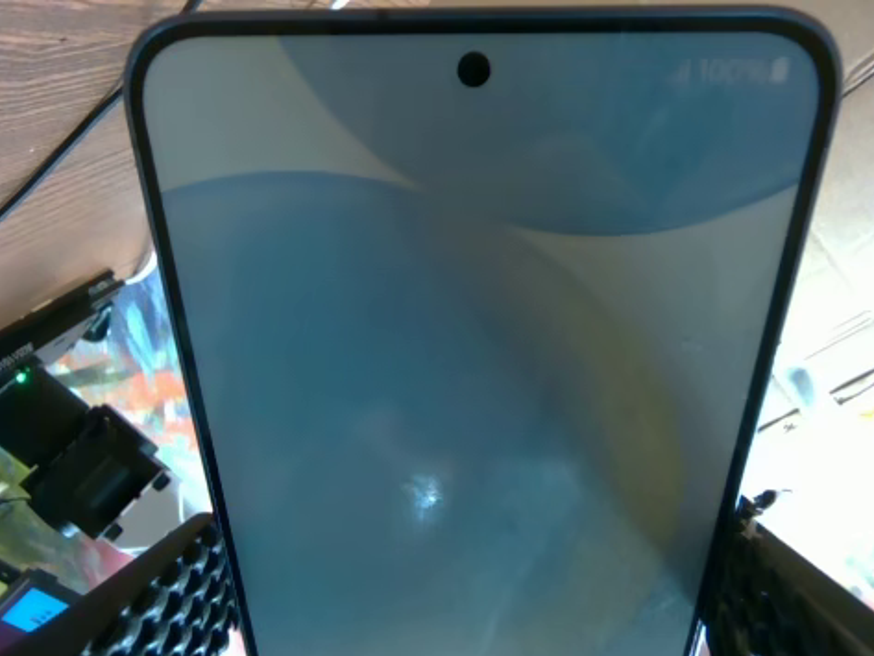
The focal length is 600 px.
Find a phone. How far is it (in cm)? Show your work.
Position in the image: (472, 352)
Opposite edges: (176, 335), (778, 335)
Size in pixels = 778 − 176 = 602 px
True size ≈ 7.3 cm
Depth = focal length × true size / size in pixels = 600 × 7.3 / 602 = 7.3 cm
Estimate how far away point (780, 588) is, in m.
0.072
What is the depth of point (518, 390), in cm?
7.6
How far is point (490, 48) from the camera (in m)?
0.060
